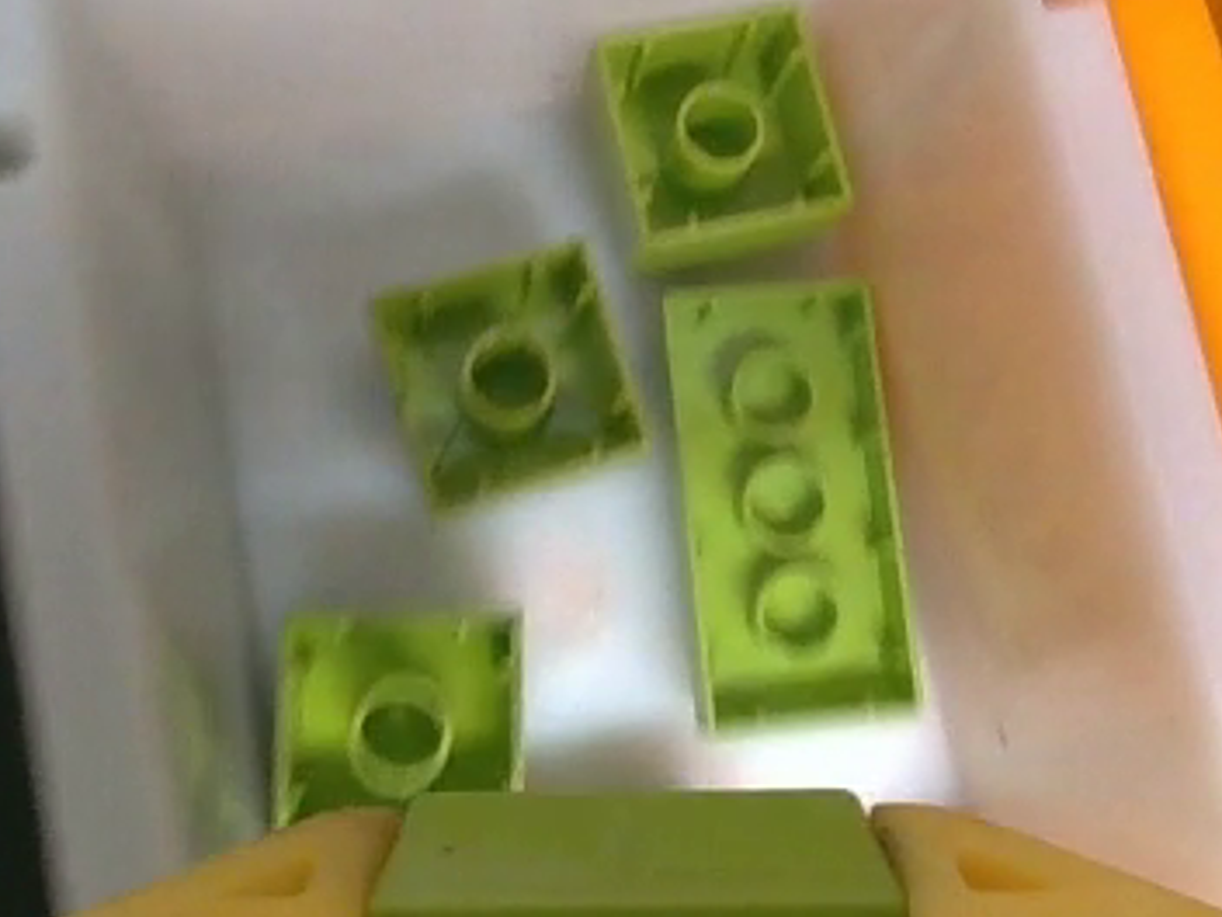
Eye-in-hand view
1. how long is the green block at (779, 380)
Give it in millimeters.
62 mm
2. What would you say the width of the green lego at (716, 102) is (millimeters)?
30 mm
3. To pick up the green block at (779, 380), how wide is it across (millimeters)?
30 mm
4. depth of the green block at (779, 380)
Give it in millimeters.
201 mm
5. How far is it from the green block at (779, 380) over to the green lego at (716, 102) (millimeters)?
41 mm
